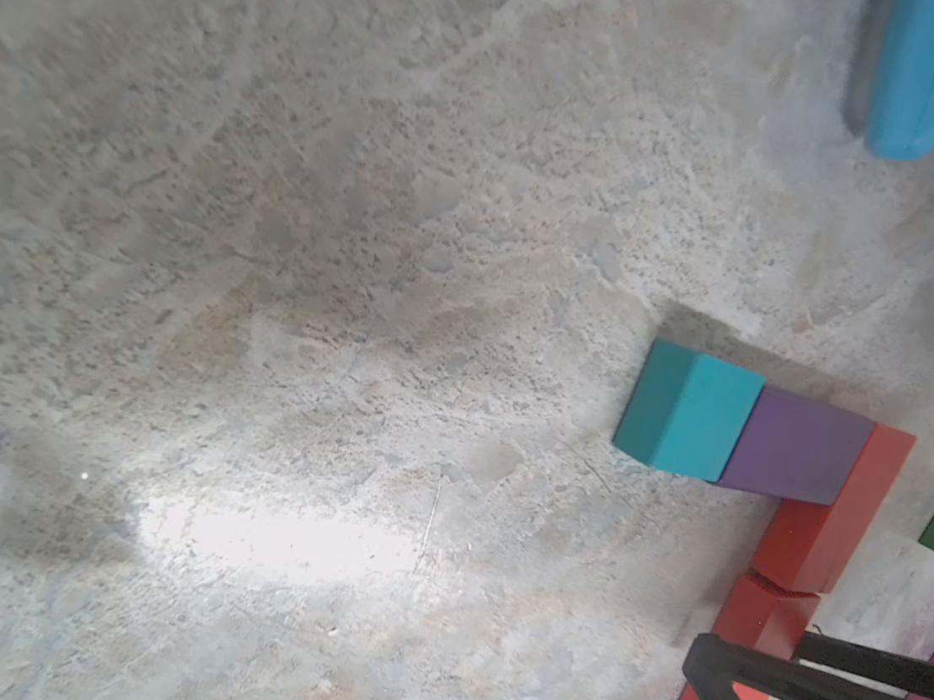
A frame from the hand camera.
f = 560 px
Operator: Is the teal block at (689, 417) small enough across to fit a 2 inches opening?
Robot: Yes
Operator: How far is the teal block at (689, 417) from me, looking through this camera?
Robot: 5.7 inches
